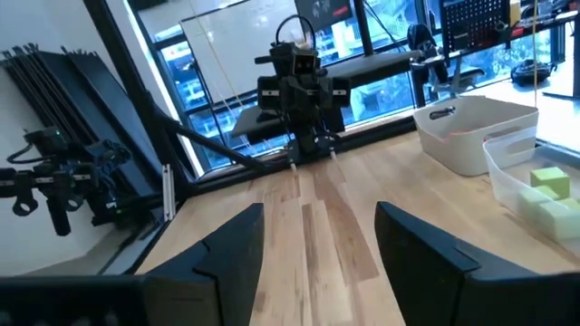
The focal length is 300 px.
Teleop check — nudging the hand 30 centimetres forward, would it still be short of the yellow-green block seen at (558, 225)? True or false?

false

Tell me the sideways distance I'd have to cover to line up with the yellow-green cube seen at (535, 196). (Unit: centimetres) Just the number. Count right as positive.

25.4

Estimate how much forward motion is left before the fingertips draw even with the yellow-green cube seen at (535, 196). (Unit: centimetres) Just the number.

19.4

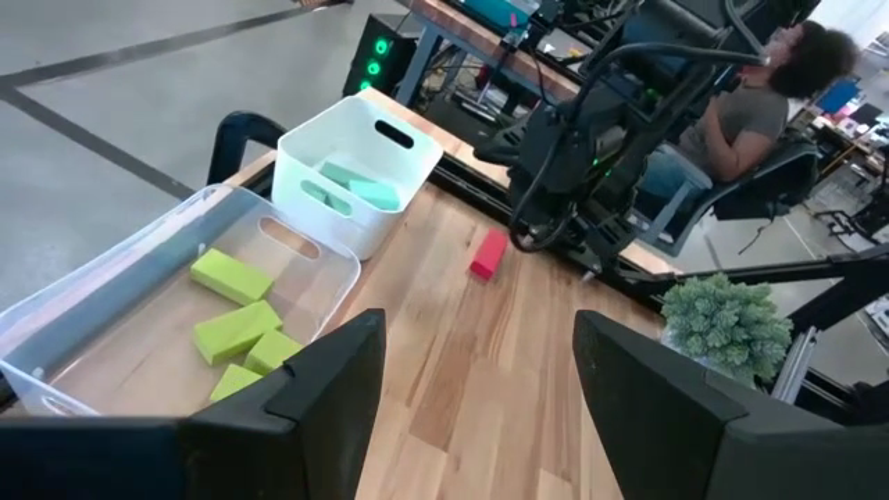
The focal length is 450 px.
Teleop check — nudging the hand 40 centimetres forward, would it still be short of the yellow-green cube seen at (227, 335)? True or false?

false

Tell me the sideways distance I'd have to cover to line up with the yellow-green block seen at (232, 278). (Unit: centimetres) Just the number. Positive means right.

-19.0

Estimate how much forward motion is left before the fingertips draw even with the yellow-green block seen at (232, 278). (Unit: centimetres) Just the number.

24.7

